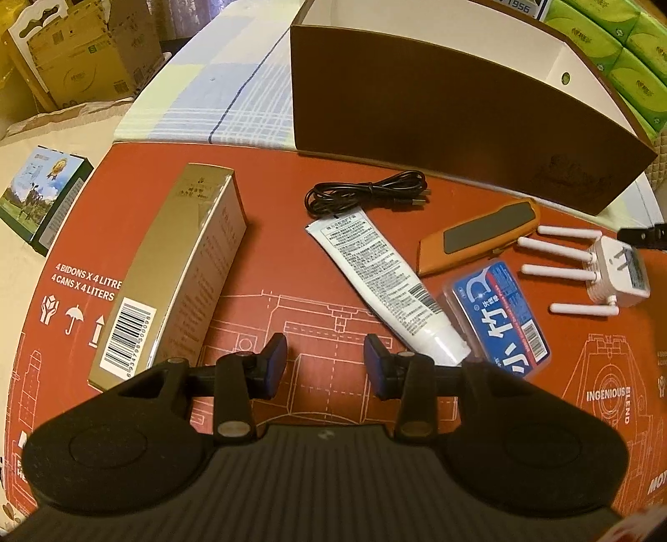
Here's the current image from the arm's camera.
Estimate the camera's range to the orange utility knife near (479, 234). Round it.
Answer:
21 centimetres
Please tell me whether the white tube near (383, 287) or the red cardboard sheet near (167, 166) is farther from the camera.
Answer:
the red cardboard sheet
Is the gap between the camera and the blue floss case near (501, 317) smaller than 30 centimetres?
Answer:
yes
